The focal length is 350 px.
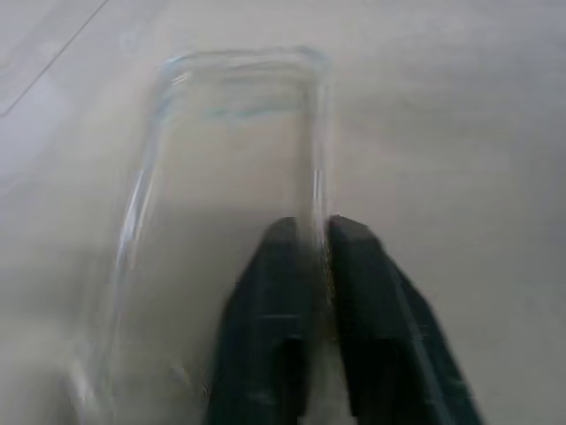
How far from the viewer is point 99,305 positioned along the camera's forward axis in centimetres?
9.7

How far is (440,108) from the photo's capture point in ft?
0.39

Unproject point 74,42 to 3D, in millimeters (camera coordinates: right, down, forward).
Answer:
(-99, -81, 163)

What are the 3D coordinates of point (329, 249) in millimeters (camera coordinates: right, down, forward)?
(11, 9, 86)

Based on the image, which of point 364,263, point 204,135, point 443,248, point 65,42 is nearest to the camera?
point 364,263

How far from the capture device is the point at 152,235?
0.11m

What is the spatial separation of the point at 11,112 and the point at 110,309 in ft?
0.35

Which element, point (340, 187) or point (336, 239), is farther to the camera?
point (340, 187)

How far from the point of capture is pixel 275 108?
0.12 meters

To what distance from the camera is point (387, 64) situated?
0.13 metres

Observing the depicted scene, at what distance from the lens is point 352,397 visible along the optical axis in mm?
68

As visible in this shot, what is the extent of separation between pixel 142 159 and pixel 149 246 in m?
0.03

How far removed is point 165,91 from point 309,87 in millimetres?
55

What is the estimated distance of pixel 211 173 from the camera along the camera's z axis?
118mm

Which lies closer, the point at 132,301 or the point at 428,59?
the point at 132,301

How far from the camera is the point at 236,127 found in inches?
4.87

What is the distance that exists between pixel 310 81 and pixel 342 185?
1.75 inches

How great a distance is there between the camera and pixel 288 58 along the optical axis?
133 millimetres

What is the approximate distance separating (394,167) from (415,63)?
0.05 meters

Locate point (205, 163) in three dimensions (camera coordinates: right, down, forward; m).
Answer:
(-0.026, -0.017, 0.120)

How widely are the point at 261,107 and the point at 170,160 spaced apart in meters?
0.04

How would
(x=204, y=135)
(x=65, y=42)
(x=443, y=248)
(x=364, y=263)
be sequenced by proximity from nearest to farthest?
1. (x=364, y=263)
2. (x=443, y=248)
3. (x=204, y=135)
4. (x=65, y=42)

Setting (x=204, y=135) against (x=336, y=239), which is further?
(x=204, y=135)
